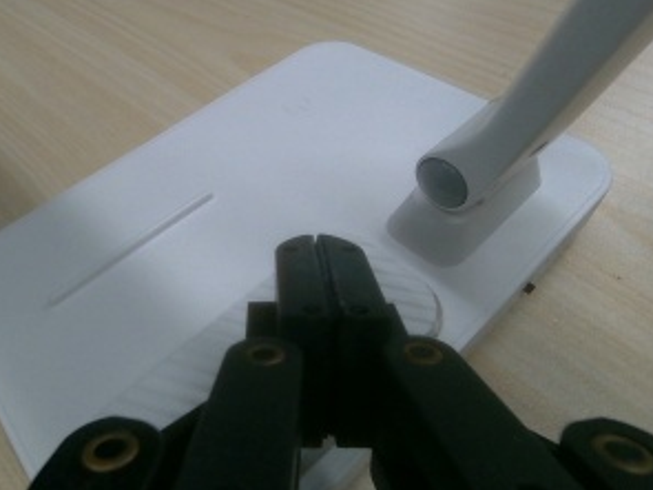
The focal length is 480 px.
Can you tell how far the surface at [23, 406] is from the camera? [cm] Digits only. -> 10.7
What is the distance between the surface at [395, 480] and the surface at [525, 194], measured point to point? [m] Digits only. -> 0.094
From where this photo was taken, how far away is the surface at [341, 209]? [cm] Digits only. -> 14.2
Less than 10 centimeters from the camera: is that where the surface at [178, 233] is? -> No.
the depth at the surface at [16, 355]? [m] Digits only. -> 0.115
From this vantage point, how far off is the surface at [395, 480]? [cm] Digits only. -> 7.0
